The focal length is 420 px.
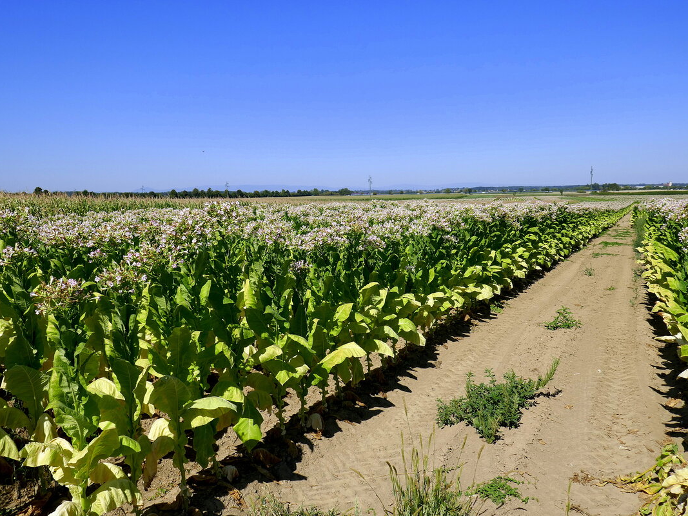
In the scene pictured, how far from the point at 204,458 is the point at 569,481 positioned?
303 cm

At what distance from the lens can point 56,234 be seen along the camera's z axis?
6.01 meters

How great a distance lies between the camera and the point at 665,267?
26.2 ft

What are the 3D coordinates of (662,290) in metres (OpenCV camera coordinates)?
(5.29, 0.54, 7.20)

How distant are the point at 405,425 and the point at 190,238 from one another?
3757 mm

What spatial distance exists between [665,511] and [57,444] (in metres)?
4.20

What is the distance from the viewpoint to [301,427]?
4.47 m

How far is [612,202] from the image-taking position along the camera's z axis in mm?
62780

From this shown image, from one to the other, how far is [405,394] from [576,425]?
184cm

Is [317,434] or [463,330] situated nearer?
[317,434]

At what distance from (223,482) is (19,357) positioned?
1911 mm

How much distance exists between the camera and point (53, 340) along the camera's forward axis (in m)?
3.34

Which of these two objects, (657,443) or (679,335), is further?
(679,335)

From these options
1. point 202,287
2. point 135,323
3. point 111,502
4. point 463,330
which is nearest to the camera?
point 111,502

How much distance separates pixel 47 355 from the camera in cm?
405

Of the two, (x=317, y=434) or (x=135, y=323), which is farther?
(x=317, y=434)

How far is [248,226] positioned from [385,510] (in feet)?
18.8

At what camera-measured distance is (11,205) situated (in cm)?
1405

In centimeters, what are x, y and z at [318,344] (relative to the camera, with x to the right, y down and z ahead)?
(-26, 90, 435)

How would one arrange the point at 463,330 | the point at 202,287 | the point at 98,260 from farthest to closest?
the point at 463,330 → the point at 98,260 → the point at 202,287

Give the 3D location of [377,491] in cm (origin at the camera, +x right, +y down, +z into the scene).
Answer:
(28, 197, 356)

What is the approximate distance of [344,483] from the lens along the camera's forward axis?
12.0 ft

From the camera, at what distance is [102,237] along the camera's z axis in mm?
5739
